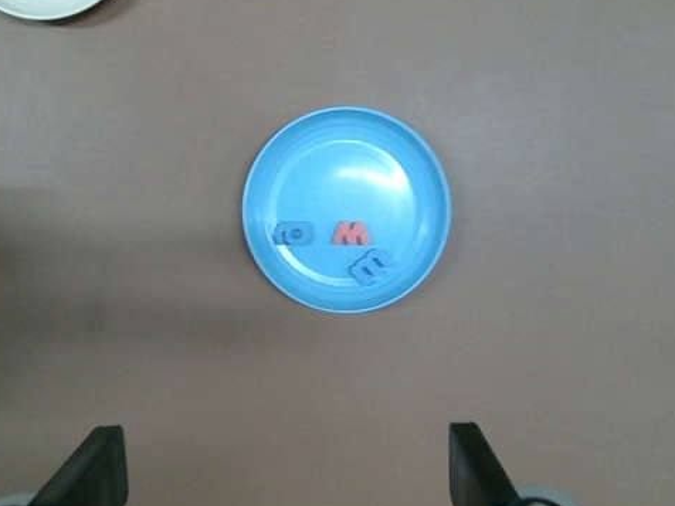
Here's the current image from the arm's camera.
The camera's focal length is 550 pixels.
### What is the Euclidean distance between the spot at pixel x=203, y=338 and the spot at pixel x=433, y=467? I need it in meters. Use a full sentence.
The spot at pixel x=203, y=338 and the spot at pixel x=433, y=467 are 0.274 m apart.

### Is there a blue plate in view? (Y/N)
Y.

### how far away is the spot at pixel x=135, y=292 from the camera in this shot
I need it in meters. Tell me briefly.
The spot at pixel x=135, y=292 sits 0.564 m from the camera.

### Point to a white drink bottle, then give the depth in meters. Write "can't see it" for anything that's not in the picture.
can't see it

